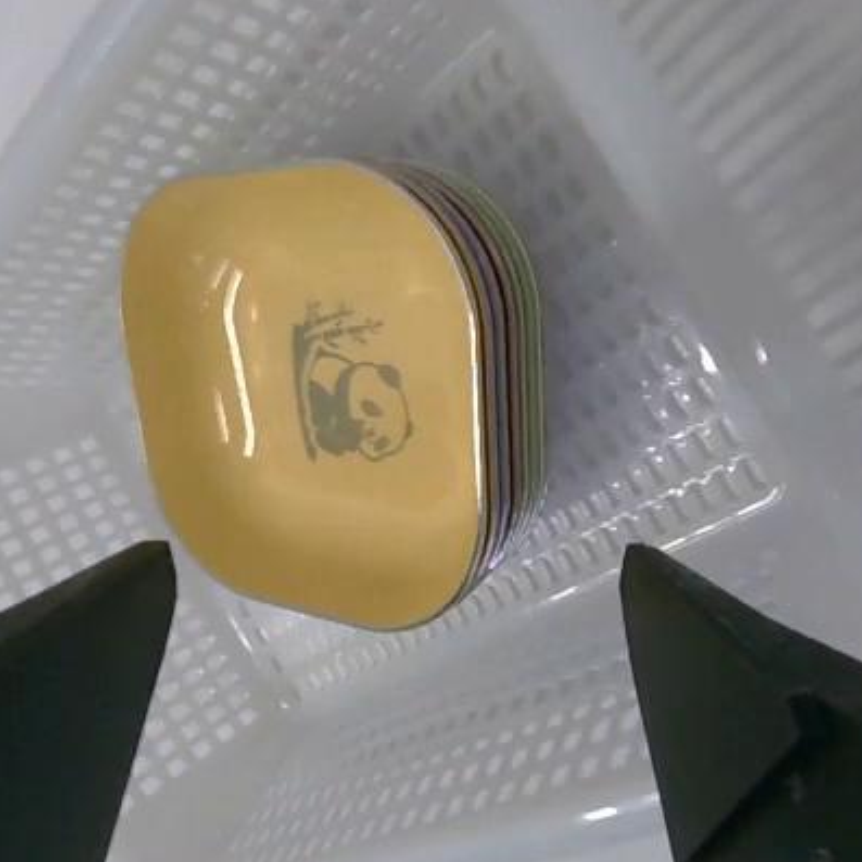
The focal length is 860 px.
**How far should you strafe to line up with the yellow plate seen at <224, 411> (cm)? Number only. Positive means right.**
-7.0

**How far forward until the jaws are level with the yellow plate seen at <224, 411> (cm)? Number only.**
13.4

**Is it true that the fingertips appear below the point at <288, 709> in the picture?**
no

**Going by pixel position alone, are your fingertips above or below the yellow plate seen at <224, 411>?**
below

